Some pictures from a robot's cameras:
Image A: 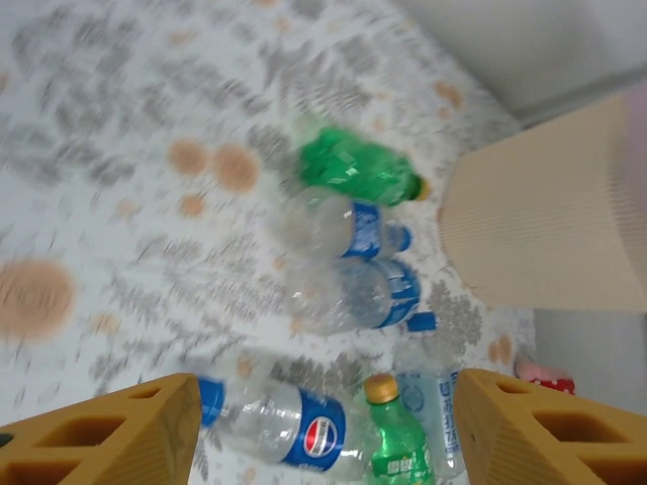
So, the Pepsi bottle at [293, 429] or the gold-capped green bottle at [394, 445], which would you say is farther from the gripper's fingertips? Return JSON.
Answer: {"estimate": "gold-capped green bottle"}
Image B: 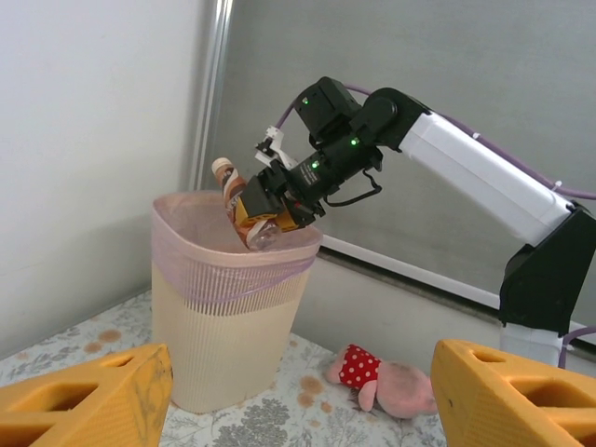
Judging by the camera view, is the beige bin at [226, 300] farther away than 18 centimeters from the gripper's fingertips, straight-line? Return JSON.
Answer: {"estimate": true}
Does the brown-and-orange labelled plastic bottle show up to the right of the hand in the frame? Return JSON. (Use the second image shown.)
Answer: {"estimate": false}
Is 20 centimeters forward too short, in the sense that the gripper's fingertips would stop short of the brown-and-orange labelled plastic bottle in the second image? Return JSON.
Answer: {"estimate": true}
